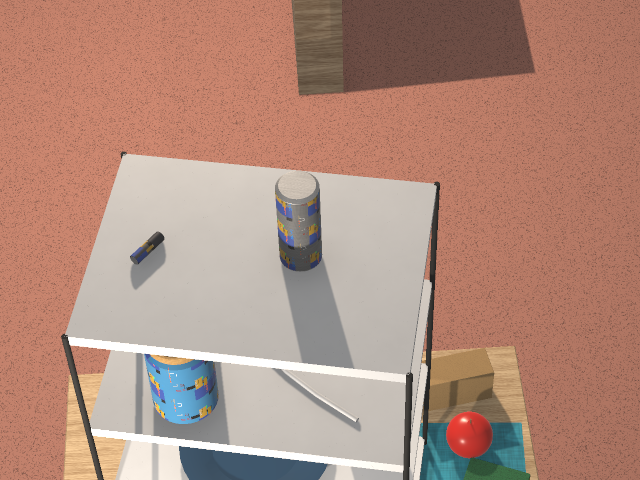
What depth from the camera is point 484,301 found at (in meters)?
3.668

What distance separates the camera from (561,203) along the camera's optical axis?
386.0cm

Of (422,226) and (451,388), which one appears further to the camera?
(451,388)

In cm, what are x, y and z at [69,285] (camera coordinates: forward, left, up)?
(373.1, 60.2, -10.9)

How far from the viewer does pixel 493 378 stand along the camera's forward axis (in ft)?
8.163

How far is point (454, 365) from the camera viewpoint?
2.487 meters

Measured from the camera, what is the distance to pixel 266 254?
1.939m

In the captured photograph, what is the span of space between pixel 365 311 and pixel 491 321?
178.9 cm

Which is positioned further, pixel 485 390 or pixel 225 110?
pixel 225 110

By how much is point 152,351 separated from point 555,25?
266.6 centimetres

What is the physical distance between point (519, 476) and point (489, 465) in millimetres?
49

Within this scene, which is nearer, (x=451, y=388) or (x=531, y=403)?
(x=451, y=388)

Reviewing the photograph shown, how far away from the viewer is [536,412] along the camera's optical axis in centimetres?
346.3

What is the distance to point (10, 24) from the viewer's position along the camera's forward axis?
14.239 ft

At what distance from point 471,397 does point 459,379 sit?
0.202 feet

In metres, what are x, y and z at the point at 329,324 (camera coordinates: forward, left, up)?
(1.866, -0.011, -0.102)

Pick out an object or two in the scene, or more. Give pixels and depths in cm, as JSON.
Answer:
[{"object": "battery", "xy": [147, 247], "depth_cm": 193.4}]

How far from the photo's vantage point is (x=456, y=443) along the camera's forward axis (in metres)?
2.420
